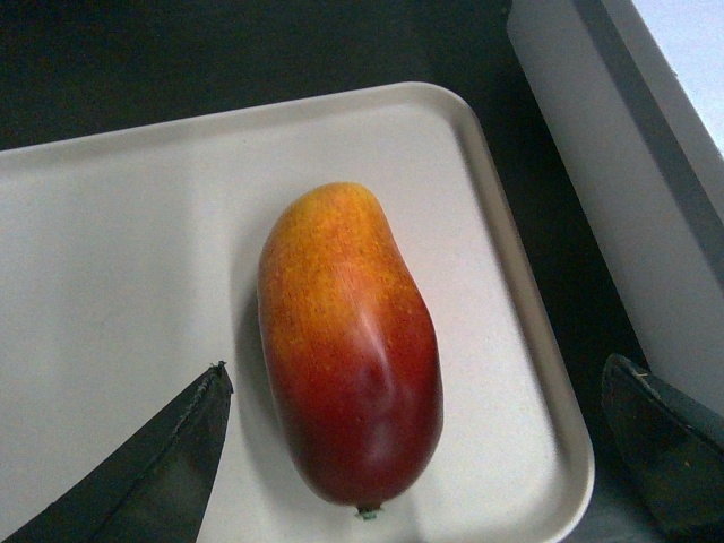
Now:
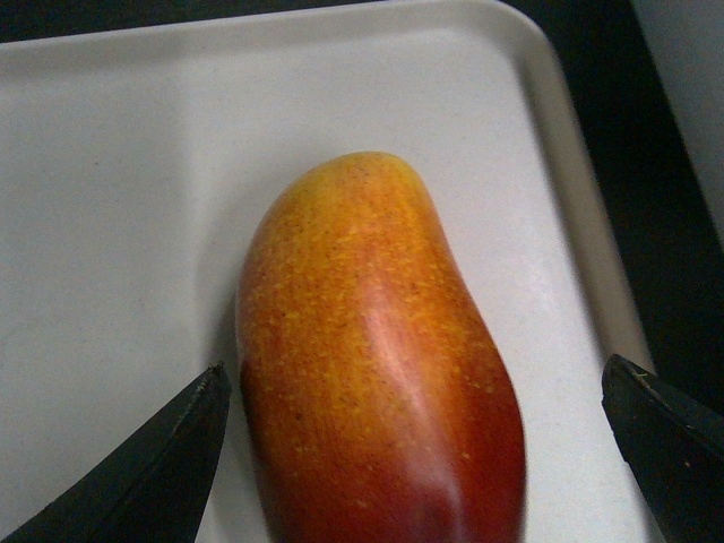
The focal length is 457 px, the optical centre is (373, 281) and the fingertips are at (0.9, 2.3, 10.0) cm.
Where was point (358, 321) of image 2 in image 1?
[326, 269]
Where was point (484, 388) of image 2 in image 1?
[406, 310]
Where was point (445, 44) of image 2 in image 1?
[401, 114]
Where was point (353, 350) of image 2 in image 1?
[323, 284]
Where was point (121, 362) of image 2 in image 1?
[179, 333]
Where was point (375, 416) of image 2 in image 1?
[334, 319]
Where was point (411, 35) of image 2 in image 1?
[377, 110]
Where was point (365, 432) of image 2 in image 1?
[329, 327]
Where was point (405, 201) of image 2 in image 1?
[359, 207]
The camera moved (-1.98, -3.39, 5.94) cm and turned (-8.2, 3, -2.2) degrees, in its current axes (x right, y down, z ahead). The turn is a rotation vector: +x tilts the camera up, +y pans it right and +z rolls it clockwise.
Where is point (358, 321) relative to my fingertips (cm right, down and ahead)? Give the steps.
Same point in image 1: (326, 269)
Lens distortion: small
Without the rotation = (326, 269) rotated by (8.2, -3, 2.2) degrees = (303, 200)
Shift in y = 200 - 321 = -121 px
Pixels from centre = 200 - 281 = -81 px
Depth = (focal length · move down - pixels from centre · move ahead) / shift = (457 · (-3.39) - (-81) · 5.94) / (-121) = (-1549.23 - (-481.14)) / (-121) = -1068.09 / (-121) = 8.8 cm
Right of the camera = (x - centre x) · depth / focal length = (358 - 373) · 8.8 / 457 = -0.3 cm
Down from the camera = (y - centre y) · depth / focal length = (321 - 281) · 8.8 / 457 = 0.8 cm
From the fingertips = (right, down, depth) - fingertips = (-0.3, 0.8, 8.8) - (0.9, 2.3, 10.0) = (-1.2, -1.5, -1.2) cm
Between the fingers? no
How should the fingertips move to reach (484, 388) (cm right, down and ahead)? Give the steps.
Same point in image 1: (406, 310)
Lens distortion: small
Without the rotation = (406, 310) rotated by (8.2, -3, 2.2) degrees = (382, 245)
Shift in y = 245 - 388 = -143 px
Pixels from centre = 245 - 281 = -36 px
Depth = (focal length · move down - pixels from centre · move ahead) / shift = (457 · (-3.39) - (-36) · 5.94) / (-143) = (-1549.23 - (-213.84)) / (-143) = -1335.39 / (-143) = 9.3 cm
Right of the camera = (x - centre x) · depth / focal length = (484 - 373) · 9.3 / 457 = 2.3 cm
Down from the camera = (y - centre y) · depth / focal length = (388 - 281) · 9.3 / 457 = 2.2 cm
From the fingertips = (right, down, depth) - fingertips = (2.3, 2.2, 9.3) - (0.9, 2.3, 10.0) = (1.4, -0.1, -0.7) cm
Between the fingers? yes
